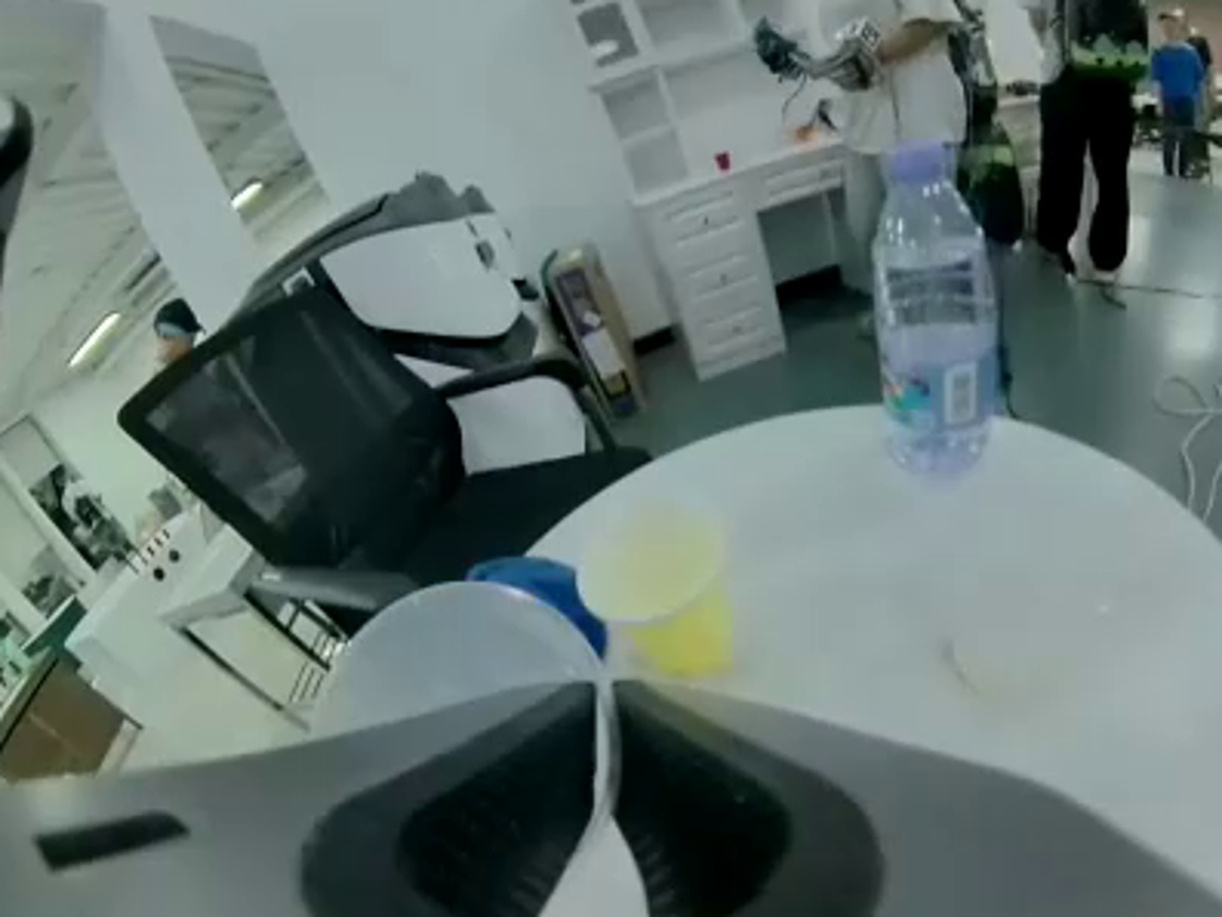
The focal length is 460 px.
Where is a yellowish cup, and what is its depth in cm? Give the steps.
Position in the image: (657, 586)
Edges: (580, 592), (724, 592)
Size in pixels = 724 - 580 = 144 px
Actual size ≈ 6.7 cm
Depth = focal length × actual size / size in pixels = 460 × 6.7 / 144 = 21.4 cm
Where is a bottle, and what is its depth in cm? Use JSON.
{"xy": [931, 260], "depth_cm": 19.1}
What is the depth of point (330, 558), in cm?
67.3
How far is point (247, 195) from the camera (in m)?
2.952
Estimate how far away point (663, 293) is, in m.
2.143
